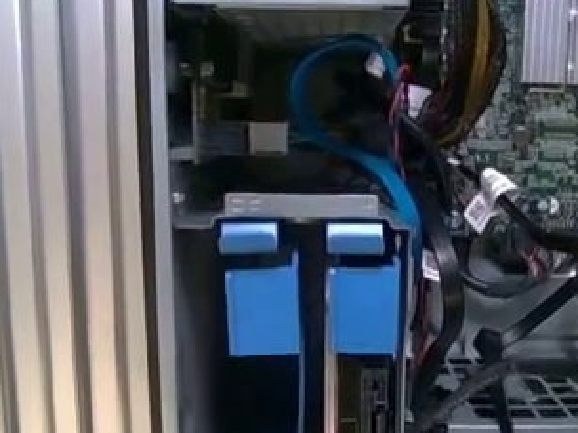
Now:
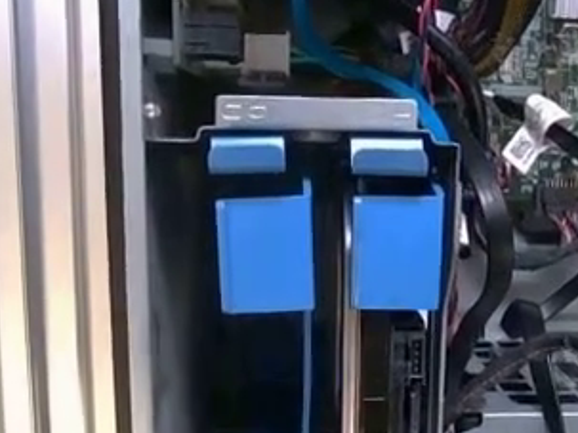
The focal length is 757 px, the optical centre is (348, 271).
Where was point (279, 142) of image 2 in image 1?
[272, 228]
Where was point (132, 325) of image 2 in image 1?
[163, 367]
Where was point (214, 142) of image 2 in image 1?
[224, 228]
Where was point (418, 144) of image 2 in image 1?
[379, 229]
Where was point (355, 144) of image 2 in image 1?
[331, 228]
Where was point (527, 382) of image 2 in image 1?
[491, 398]
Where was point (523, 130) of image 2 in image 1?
[479, 196]
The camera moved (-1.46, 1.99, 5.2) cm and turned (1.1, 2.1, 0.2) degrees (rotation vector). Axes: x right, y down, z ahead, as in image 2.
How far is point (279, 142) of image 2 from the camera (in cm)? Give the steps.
In image 1: (272, 228)
Lens distortion: small
With the camera's turn undone = (272, 228) rotated by (-1.1, -2.1, -0.2) degrees = (244, 243)
Disparity in y = 243 - 142 = 101 px
Pixels from centre = 243 - 271 = -28 px
Depth = (focal length × move down - pixels from centre × move ahead) / disparity = (757 × 1.99 - (-28) × 5.2) / 101 = (1506.43 - (-145.6)) / 101 = 1652.03 / 101 = 16.4 cm
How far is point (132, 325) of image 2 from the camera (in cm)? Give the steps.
In image 1: (163, 367)
Lens distortion: small
With the camera's turn undone = (163, 367) rotated by (-1.1, -2.1, -0.2) degrees = (133, 384)
Disparity in y = 384 - 325 = 59 px
Pixels from centre = 384 - 271 = 113 px
Depth = (focal length × move down - pixels from centre × move ahead) / disparity = (757 × 1.99 - 113 × 5.2) / 59 = (1506.43 - 587.6) / 59 = 918.83 / 59 = 15.6 cm
